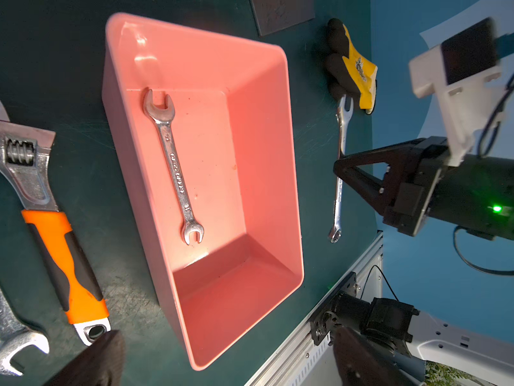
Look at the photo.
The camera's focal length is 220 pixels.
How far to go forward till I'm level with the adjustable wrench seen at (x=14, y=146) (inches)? Still 3.4 in.
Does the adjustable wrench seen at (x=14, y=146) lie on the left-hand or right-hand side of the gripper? Left.
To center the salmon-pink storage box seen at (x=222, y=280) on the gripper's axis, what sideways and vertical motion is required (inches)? The gripper should go 0.4 in to the left and 4.8 in down.
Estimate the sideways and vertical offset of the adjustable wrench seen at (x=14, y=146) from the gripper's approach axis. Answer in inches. To center the adjustable wrench seen at (x=14, y=146) on the tool axis, the gripper moves 5.8 in to the left and 2.1 in up.
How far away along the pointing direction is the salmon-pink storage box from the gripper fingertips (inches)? Estimated 5.6 in.
